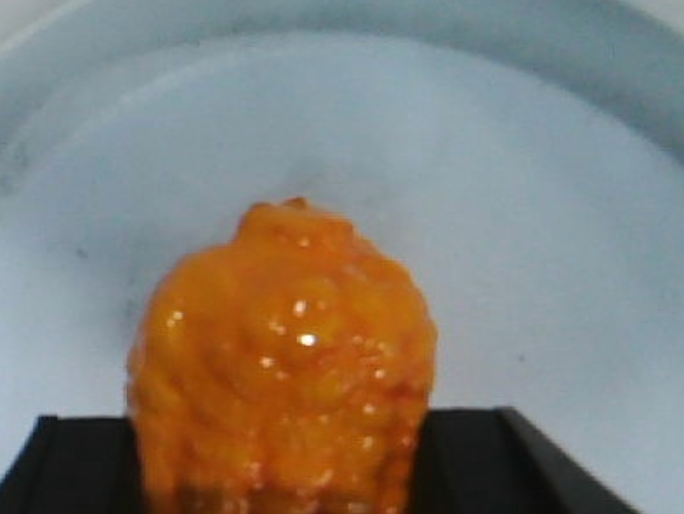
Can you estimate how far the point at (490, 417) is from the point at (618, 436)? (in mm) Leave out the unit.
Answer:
45
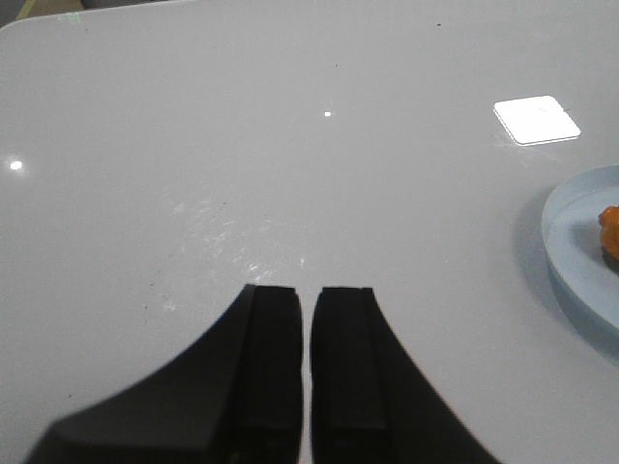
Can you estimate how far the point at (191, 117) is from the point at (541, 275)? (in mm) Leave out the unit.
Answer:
382
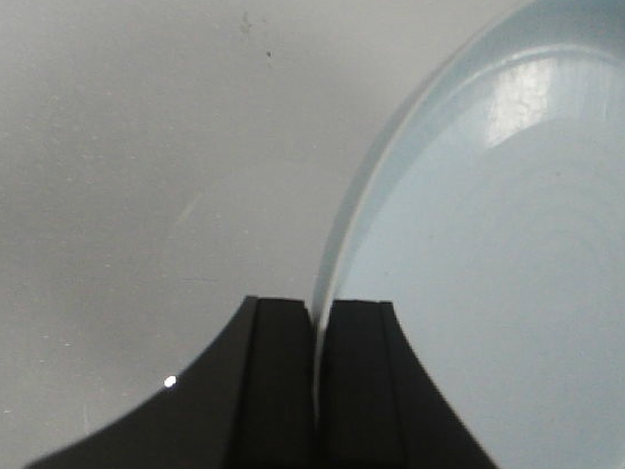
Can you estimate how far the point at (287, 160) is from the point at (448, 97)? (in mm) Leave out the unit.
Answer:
129
